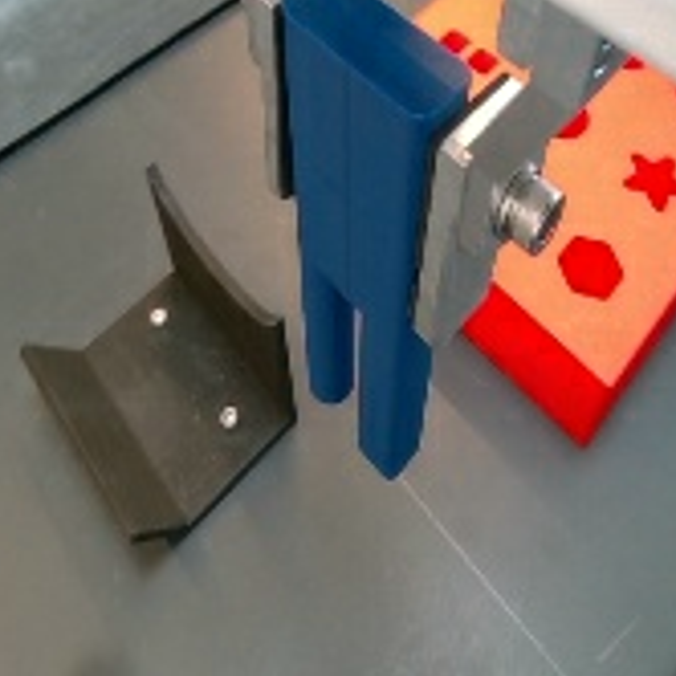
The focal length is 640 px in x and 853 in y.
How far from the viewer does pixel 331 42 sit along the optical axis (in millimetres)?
117

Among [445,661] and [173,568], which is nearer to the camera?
[445,661]

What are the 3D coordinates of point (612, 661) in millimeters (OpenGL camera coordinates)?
(134, -119, -309)

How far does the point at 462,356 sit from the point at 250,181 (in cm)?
18.4

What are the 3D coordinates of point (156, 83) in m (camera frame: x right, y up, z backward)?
(-0.148, 0.156, -0.521)

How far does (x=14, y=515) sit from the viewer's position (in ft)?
1.162

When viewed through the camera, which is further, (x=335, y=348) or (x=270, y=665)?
(x=270, y=665)

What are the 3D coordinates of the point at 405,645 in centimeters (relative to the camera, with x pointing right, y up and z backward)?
(3.4, -11.5, -31.6)

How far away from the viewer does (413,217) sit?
0.396ft

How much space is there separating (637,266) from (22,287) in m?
0.387

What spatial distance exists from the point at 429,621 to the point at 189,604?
12.4cm

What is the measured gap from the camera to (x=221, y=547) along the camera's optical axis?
34.1 centimetres

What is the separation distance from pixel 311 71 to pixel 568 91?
0.049m

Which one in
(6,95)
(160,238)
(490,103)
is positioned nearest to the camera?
(490,103)

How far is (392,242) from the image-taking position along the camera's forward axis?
12.6 centimetres

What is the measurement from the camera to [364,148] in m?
0.121

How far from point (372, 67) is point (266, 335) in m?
0.220

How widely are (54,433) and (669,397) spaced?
36.4 centimetres

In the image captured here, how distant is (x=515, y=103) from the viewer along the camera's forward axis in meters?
0.104

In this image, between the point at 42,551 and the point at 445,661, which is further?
the point at 42,551

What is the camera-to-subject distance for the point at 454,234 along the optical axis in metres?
0.115

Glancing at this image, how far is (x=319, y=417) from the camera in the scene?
376 millimetres

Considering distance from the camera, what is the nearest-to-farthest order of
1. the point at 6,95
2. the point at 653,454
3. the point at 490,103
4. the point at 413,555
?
the point at 490,103
the point at 413,555
the point at 653,454
the point at 6,95
